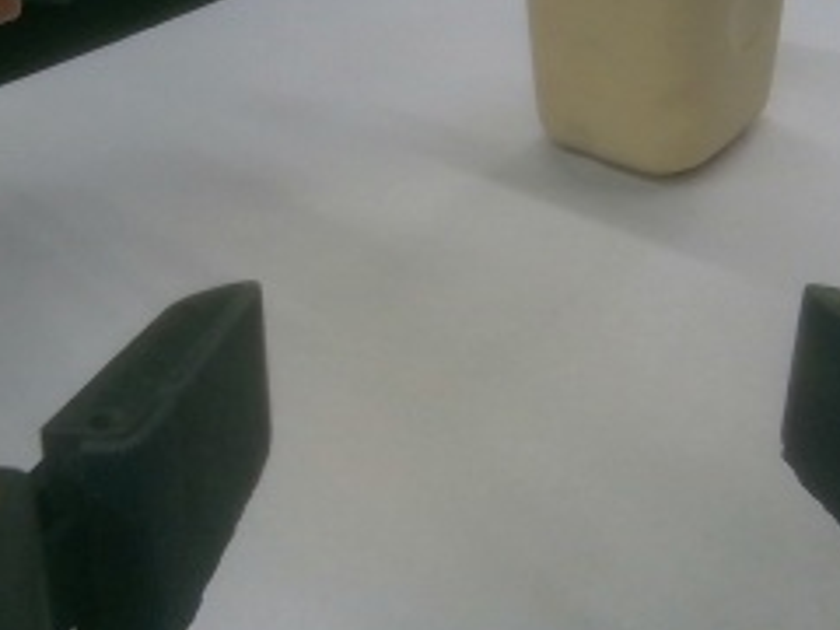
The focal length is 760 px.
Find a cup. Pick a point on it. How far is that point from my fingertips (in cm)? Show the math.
Where the fingertips would meet: pixel (517, 321), depth ≈ 11.2 cm
Cup: pixel (659, 5), depth ≈ 26.8 cm
Forward = object depth - fingertip depth = 26.8 - 11.2 = 15.6 cm
Right of the fingertips ≈ 6.3 cm
Down from the fingertips ≈ -10.2 cm
Total distance = √(forward² + right² + down²) = √(15.6² + 6.3² + (-10.2)²) = 19.7 cm
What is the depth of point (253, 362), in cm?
9.4
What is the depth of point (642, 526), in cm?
19.7
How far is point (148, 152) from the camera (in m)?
0.395
